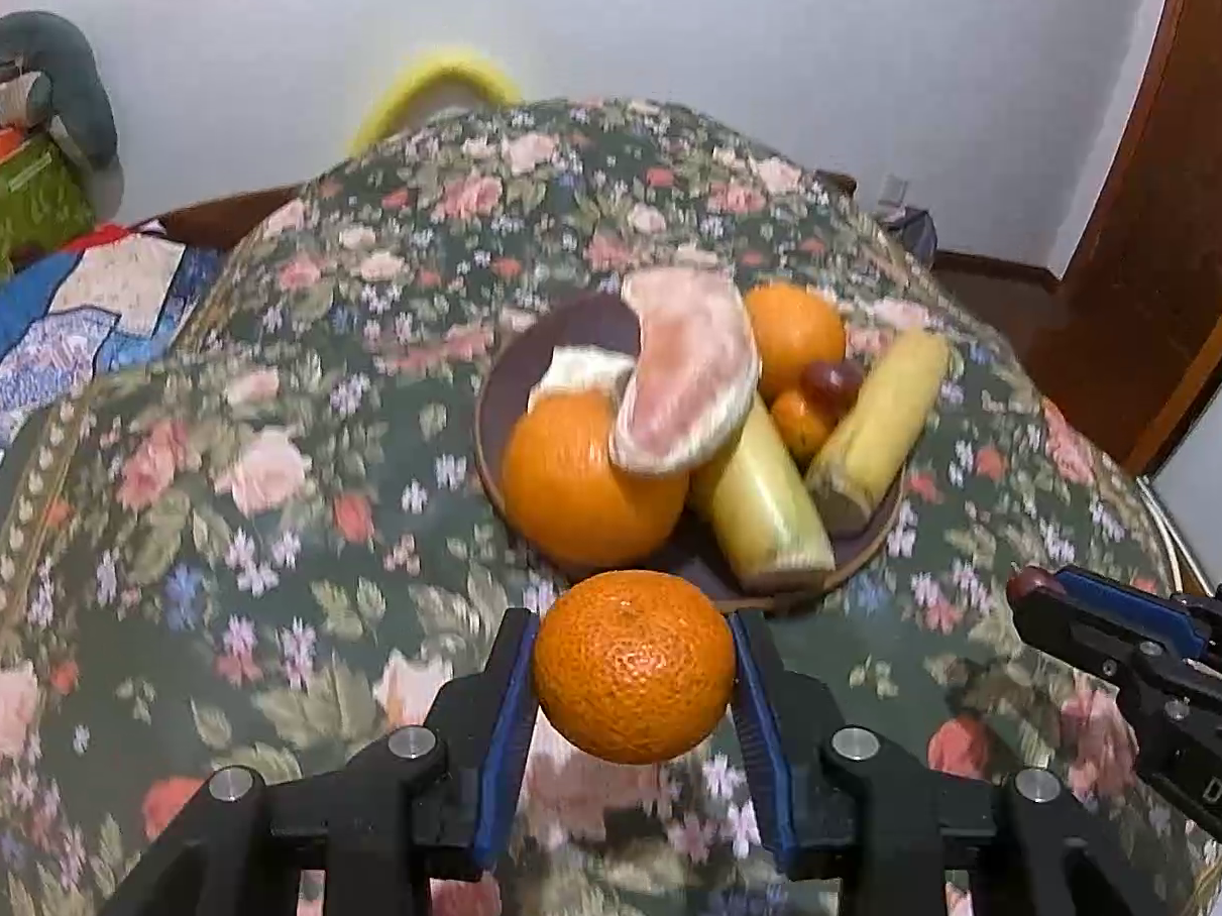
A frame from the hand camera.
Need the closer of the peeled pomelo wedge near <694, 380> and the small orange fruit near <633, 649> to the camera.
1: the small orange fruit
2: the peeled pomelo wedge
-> 1
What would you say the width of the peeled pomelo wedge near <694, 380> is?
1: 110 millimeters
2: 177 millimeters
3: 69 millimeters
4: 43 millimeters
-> 4
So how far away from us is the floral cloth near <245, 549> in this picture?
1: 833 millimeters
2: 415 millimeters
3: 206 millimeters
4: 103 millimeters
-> 3
